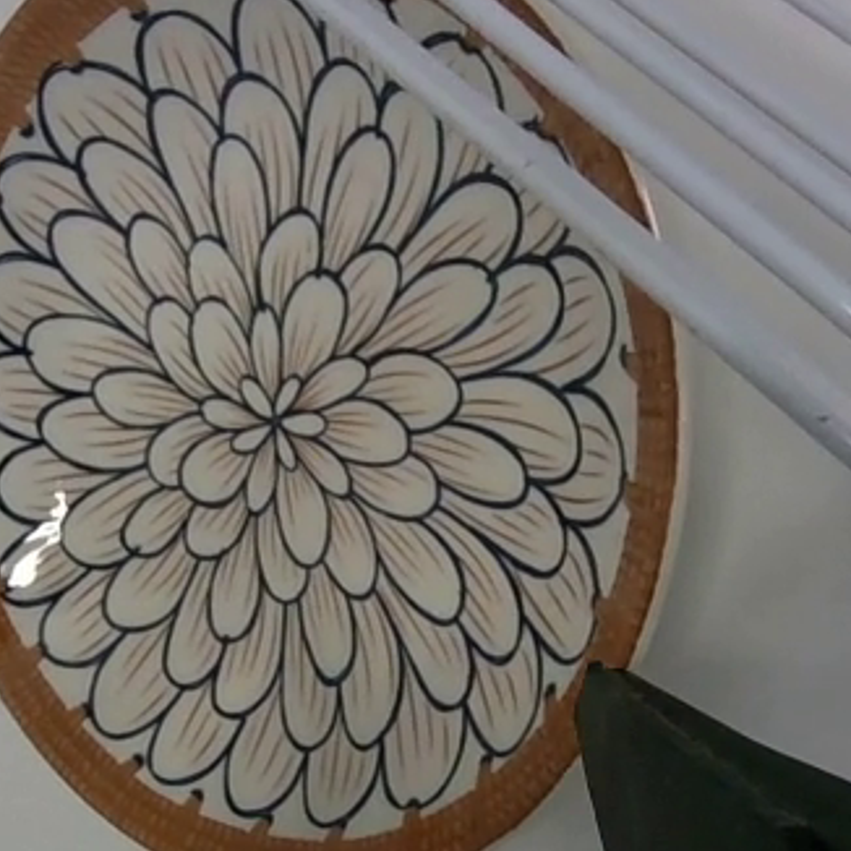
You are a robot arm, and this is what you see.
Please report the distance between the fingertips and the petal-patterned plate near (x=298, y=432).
Approximately 0.098 m.

